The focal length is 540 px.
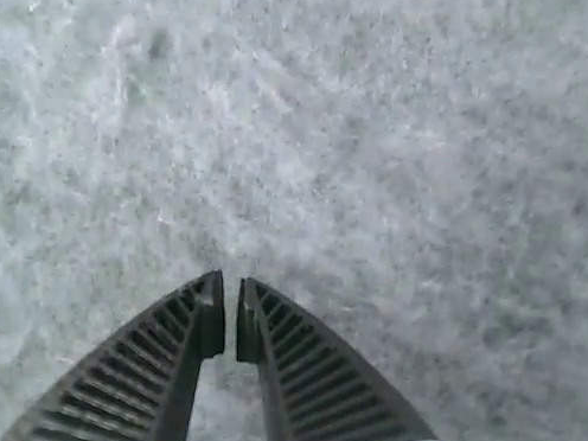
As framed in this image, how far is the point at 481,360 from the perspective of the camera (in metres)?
0.147

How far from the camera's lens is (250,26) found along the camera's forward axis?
14.8 centimetres

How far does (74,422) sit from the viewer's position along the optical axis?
0.084m

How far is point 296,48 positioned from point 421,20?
3.6 centimetres

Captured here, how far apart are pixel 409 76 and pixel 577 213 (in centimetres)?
5.9

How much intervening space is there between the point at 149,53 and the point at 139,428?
3.92 inches

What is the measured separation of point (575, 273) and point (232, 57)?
4.30 inches

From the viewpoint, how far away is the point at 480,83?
0.502 feet

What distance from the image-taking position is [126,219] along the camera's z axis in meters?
0.141

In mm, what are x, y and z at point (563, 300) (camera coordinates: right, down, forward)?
(71, 21, 150)

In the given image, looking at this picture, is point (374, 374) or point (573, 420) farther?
point (573, 420)

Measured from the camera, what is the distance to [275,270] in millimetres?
143

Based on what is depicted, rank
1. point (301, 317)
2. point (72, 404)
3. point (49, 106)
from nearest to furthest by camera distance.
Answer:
point (72, 404)
point (301, 317)
point (49, 106)

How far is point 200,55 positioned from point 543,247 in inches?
4.19

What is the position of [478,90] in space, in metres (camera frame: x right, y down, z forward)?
(0.051, -0.036, 0.153)

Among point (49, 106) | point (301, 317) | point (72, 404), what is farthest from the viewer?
point (49, 106)

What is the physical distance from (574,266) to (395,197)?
0.167 ft

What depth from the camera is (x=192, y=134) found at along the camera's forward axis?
14.4cm

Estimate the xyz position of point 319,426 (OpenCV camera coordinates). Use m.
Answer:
(0.004, 0.032, 0.087)

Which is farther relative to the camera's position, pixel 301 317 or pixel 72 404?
pixel 301 317

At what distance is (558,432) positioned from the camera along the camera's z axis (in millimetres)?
147

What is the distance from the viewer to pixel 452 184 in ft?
0.493
